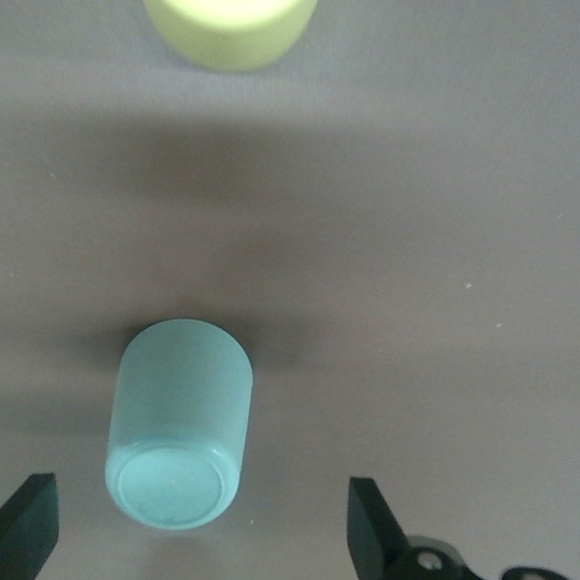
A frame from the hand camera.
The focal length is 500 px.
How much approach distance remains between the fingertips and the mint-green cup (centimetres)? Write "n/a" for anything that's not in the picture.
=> About 3.6 cm.
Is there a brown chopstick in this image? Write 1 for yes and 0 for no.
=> 0
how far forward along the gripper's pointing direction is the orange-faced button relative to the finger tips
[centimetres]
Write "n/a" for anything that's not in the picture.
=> n/a
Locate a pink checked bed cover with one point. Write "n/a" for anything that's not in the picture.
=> n/a
